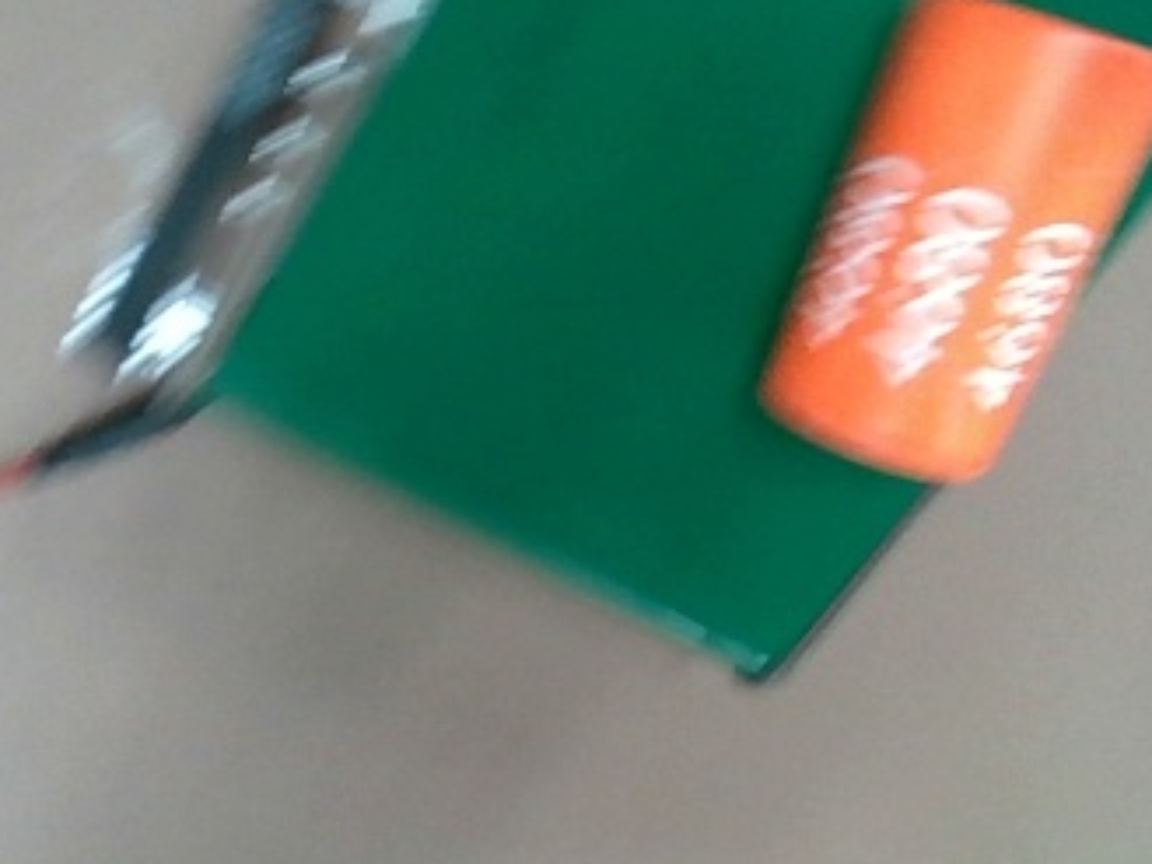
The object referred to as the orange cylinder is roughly 9 cm long.
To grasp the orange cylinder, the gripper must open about 5 cm.
